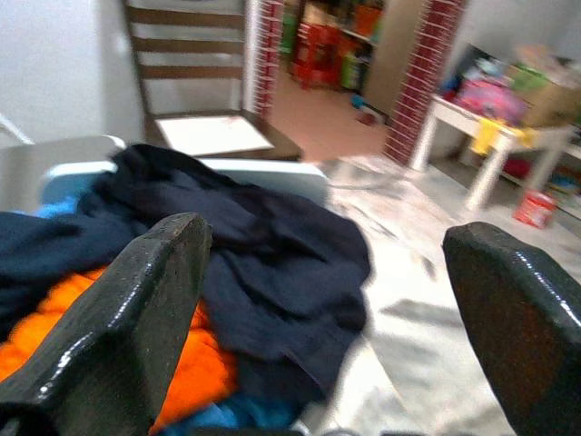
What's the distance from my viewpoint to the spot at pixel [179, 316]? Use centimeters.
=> 8.2
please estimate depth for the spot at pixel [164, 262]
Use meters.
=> 0.073
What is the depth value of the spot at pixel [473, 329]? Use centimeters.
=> 9.0
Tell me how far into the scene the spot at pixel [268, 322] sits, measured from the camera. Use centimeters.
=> 33.4
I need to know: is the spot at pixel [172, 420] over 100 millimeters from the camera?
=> yes
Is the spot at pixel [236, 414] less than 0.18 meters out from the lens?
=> no
